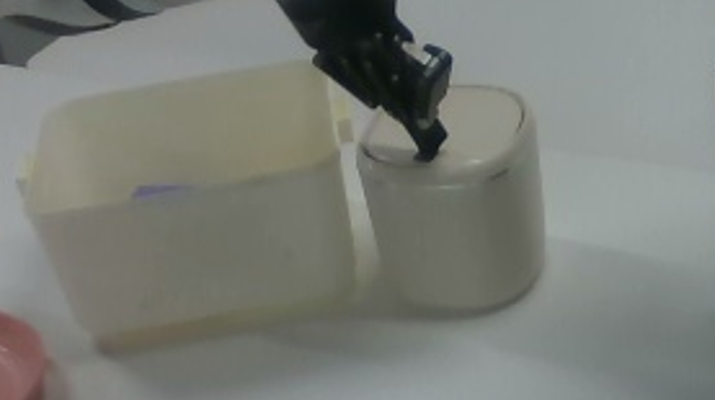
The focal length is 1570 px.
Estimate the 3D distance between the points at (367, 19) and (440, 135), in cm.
13.1
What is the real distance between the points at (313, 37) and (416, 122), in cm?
11.6
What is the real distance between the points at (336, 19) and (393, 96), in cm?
8.5
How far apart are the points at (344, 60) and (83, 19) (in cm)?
20.4
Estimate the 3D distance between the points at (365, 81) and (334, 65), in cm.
3.6
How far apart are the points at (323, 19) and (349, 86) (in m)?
0.109
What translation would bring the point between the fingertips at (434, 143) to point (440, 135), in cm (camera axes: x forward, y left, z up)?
-1.5, -0.4, 0.5
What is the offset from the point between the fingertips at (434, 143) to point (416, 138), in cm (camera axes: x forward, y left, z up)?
-1.5, 1.3, 0.3
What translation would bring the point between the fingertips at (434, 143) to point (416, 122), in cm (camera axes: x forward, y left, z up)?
-2.6, 1.2, 1.4
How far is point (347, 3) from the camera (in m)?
1.031
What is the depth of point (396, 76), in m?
1.085
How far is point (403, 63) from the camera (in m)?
1.072
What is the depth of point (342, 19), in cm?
103.6
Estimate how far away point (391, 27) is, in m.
1.057
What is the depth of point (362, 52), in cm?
108.5
